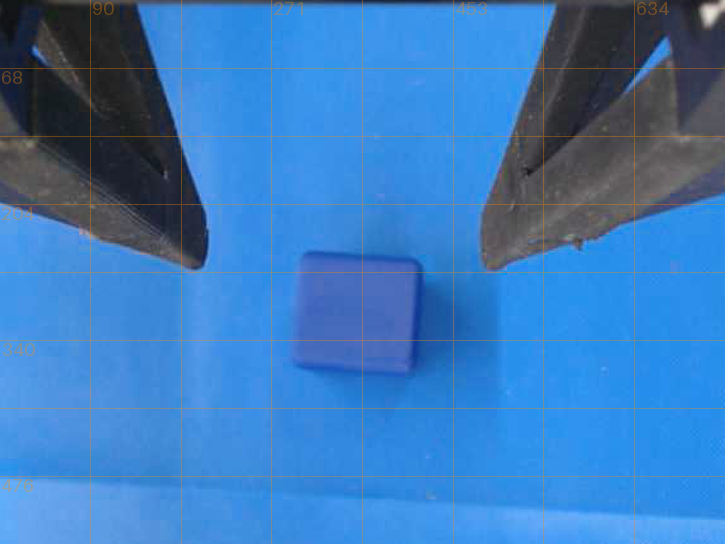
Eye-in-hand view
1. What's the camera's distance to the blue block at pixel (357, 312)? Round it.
26 cm
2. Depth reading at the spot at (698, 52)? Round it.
9 cm
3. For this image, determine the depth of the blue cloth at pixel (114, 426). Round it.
30 cm
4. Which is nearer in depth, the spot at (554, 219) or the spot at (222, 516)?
the spot at (554, 219)
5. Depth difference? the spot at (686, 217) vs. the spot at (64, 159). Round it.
20 cm
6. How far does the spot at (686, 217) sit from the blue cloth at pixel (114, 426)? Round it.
23 cm
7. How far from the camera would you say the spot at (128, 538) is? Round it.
30 cm
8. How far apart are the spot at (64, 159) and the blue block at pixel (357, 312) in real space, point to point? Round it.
17 cm
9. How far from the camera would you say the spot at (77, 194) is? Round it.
11 cm
